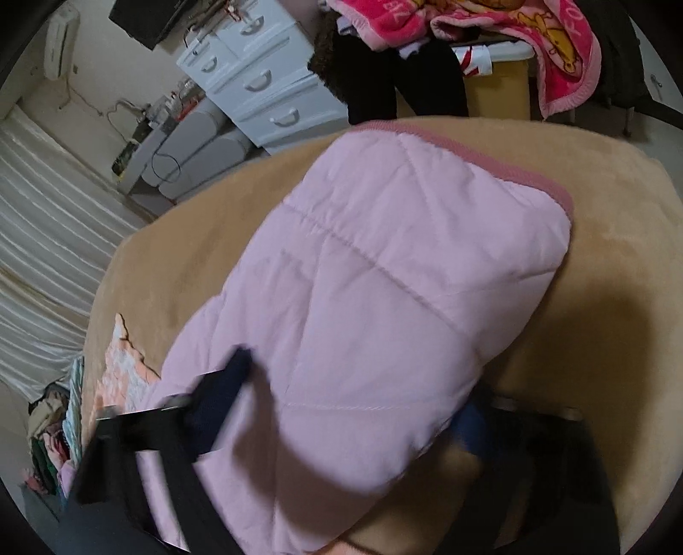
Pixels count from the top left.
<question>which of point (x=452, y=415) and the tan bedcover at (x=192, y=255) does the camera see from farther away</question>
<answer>I think the tan bedcover at (x=192, y=255).</answer>
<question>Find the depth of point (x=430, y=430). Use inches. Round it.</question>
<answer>It's 3 in away.</answer>
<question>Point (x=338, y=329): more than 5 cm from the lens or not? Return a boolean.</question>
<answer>True</answer>
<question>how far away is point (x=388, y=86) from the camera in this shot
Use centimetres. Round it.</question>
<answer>Point (x=388, y=86) sits about 52 cm away.</answer>
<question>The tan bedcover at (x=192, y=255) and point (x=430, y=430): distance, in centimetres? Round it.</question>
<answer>About 27 cm, straight-line.</answer>
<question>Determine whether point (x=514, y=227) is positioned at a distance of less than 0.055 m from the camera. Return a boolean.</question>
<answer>False</answer>
